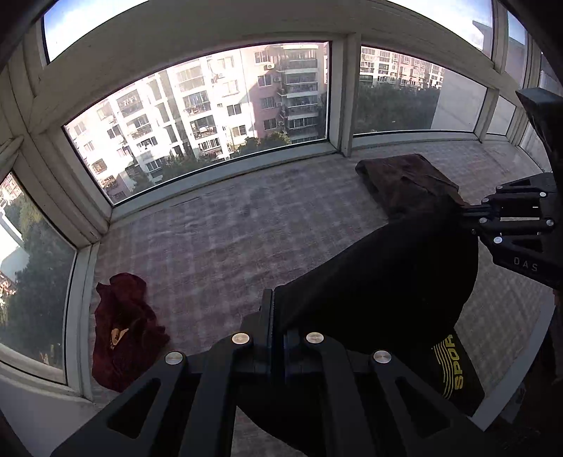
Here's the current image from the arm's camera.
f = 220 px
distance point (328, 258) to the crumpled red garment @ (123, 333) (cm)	37.2
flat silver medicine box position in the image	No flat silver medicine box visible.
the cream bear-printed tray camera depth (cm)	No cream bear-printed tray visible.
